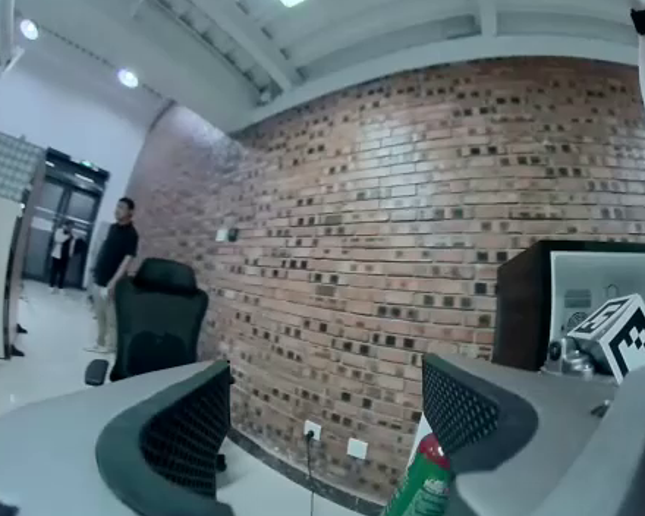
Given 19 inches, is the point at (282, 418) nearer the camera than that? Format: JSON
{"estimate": false}

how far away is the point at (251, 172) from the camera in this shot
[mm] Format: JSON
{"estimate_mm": 1624}

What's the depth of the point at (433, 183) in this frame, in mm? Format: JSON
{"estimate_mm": 924}

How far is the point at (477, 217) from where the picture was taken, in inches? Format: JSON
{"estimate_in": 31.6}

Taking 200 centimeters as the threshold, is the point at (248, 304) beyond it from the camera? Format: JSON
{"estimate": false}

